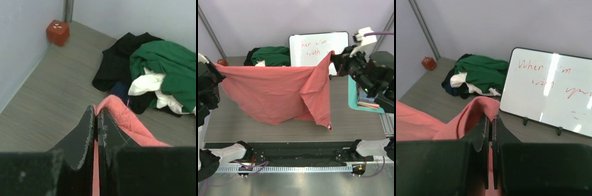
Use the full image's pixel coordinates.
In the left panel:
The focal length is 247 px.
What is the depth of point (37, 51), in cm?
76.6
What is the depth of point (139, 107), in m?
0.70
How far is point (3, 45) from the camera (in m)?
0.57
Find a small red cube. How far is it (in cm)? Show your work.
Pixel: (57, 32)
Edges: (45, 30), (69, 35)
Span in the image = √((69 − 45)² + (35 − 30)²) = 25 px
Actual span ≈ 7.6 cm
Distance from the camera = focal length × actual span ÷ span in the image = 247 × 7.6 ÷ 25 = 75.1 cm
